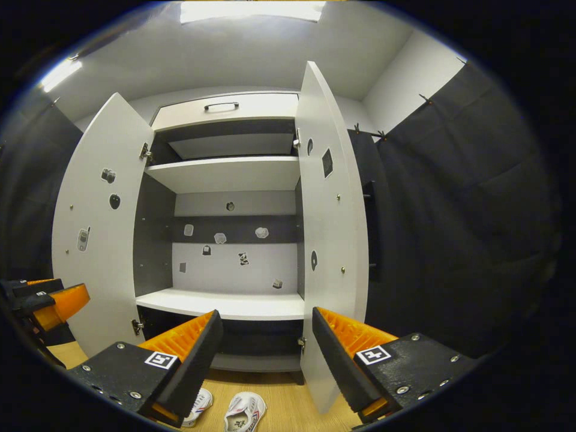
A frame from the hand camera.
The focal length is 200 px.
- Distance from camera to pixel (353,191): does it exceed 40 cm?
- no
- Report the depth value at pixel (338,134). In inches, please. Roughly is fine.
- 9 in
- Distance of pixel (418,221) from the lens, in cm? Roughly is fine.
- 86 cm
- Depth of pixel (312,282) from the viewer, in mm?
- 363 mm
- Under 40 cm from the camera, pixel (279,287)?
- no
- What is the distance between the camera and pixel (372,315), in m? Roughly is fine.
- 0.83 m
